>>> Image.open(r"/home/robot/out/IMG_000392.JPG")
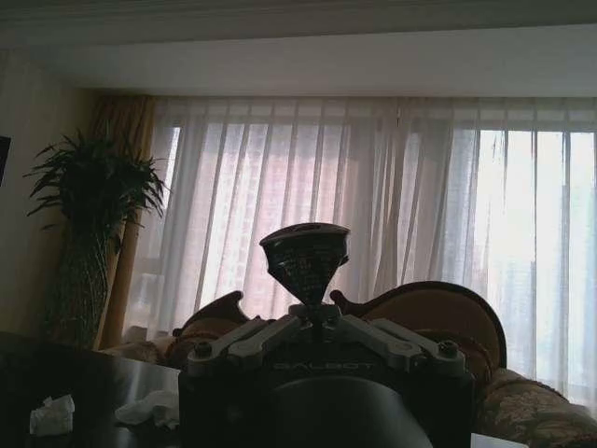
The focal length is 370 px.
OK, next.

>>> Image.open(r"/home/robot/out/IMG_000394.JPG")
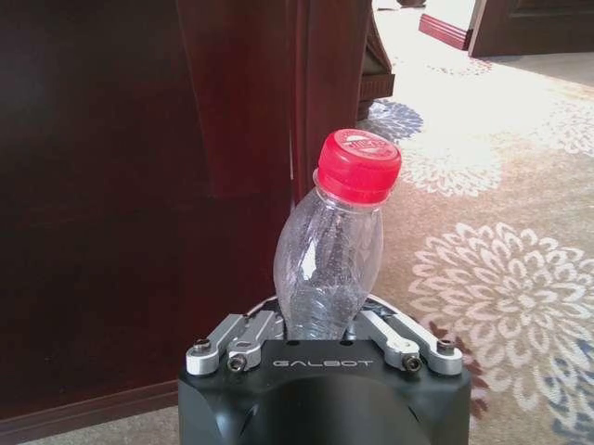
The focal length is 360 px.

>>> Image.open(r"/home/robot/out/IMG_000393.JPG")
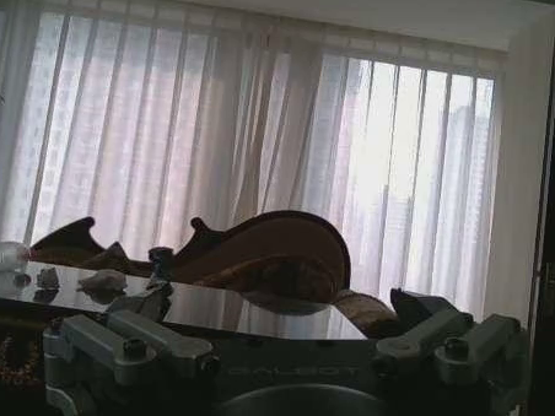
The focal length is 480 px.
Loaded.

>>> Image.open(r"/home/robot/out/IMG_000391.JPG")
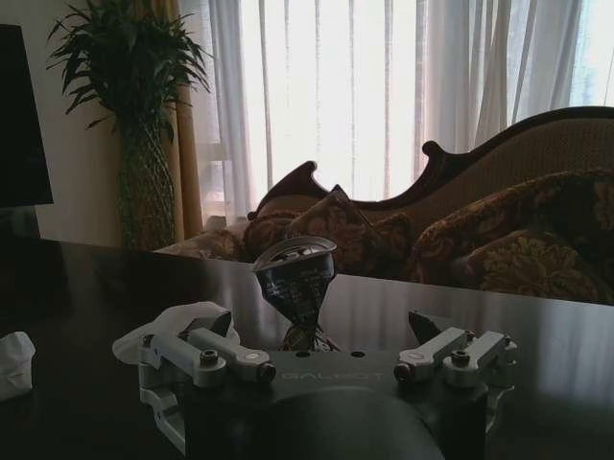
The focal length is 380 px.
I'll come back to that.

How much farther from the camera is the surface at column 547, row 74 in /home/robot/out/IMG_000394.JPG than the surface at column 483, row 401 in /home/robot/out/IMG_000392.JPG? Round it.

0.3 meters

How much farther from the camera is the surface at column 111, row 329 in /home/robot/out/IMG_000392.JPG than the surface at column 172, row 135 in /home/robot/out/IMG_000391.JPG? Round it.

0.6 meters

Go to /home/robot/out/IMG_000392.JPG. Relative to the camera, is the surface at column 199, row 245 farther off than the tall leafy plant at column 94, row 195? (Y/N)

Y

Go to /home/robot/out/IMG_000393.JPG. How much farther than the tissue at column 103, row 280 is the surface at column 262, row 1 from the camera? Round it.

1.8 meters

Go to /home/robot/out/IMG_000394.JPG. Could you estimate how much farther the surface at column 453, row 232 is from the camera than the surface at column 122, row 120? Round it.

0.2 meters

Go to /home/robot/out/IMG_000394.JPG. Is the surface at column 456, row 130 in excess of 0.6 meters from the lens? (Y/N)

Y

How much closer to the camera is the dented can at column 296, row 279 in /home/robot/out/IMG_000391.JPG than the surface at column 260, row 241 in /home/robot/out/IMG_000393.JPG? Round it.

2.2 meters

